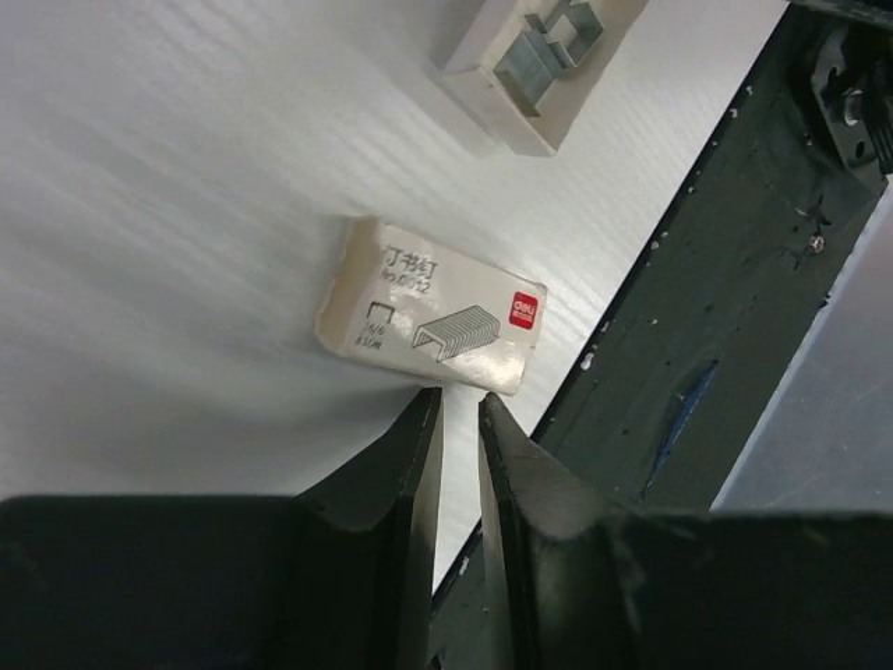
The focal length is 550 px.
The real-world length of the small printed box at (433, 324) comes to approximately 5cm.
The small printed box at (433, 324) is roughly 3cm across.
